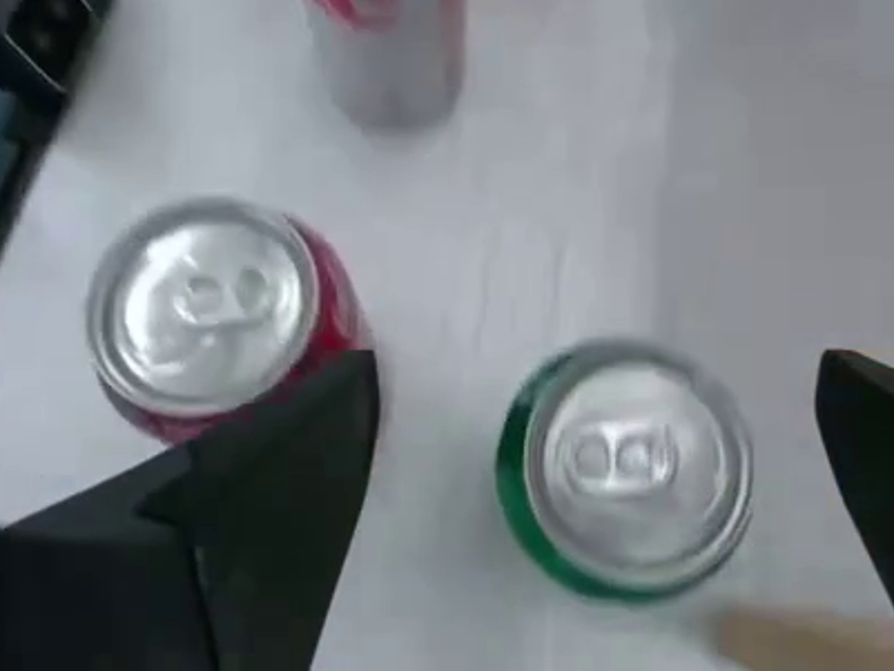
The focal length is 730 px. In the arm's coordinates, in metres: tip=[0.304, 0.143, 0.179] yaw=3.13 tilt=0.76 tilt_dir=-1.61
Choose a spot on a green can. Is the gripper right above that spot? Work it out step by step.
Green can: pixel (623, 469)
Spot straight below the gripper: (575, 457)
Error right in the picture ≈ 0.011 m
Error up in the picture ≈ -0.002 m
Picture right, in the arm's axes = (cos(yaw), sin(yaw)) = (cos(3.13), sin(3.13)) = (-1.000, 0.012)
Picture up, in the arm's axes = (-sin(yaw), cos(yaw)) = (-0.012, -1.000)
Move = error right × picture right + error up × picture up = 0.011 × (-1.000, 0.012) + (-0.002) × (-0.012, -1.000) = (-0.011, 0.002) m
New position = tip + move = (0.304, 0.143) + (-0.011, 0.002) = (0.293, 0.145) m
Length of the move = √((-0.011)² + 0.002²) = 0.011 m
Lined up (within 0.02 m)? 0.011 < 0.02, so yes
